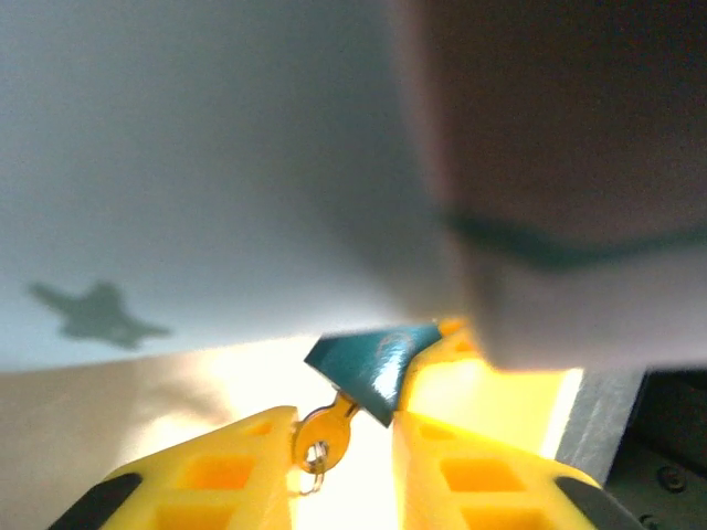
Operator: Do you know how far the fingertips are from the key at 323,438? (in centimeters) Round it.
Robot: around 1 centimeter
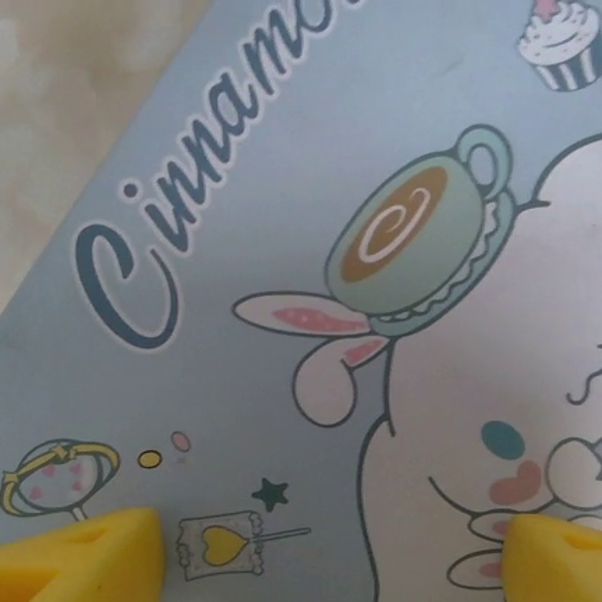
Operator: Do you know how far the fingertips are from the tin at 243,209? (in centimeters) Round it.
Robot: around 6 centimeters
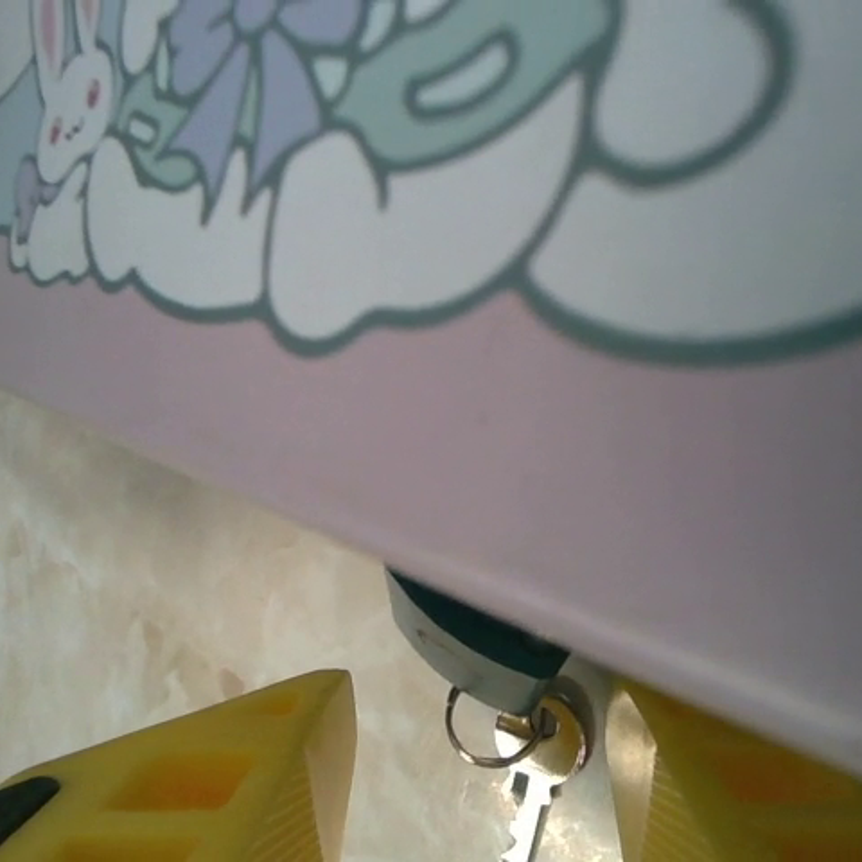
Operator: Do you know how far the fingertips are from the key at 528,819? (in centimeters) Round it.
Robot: around 3 centimeters
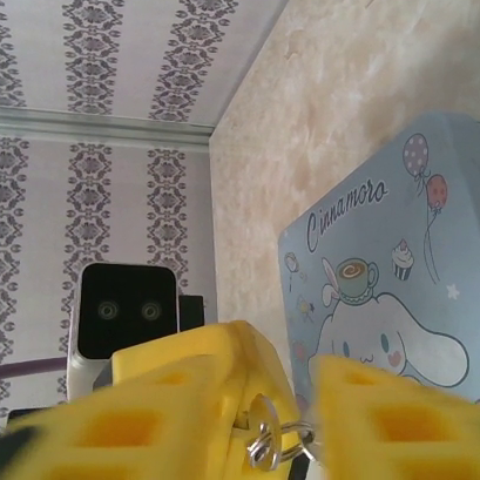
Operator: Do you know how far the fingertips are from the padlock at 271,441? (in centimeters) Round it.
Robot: around 3 centimeters
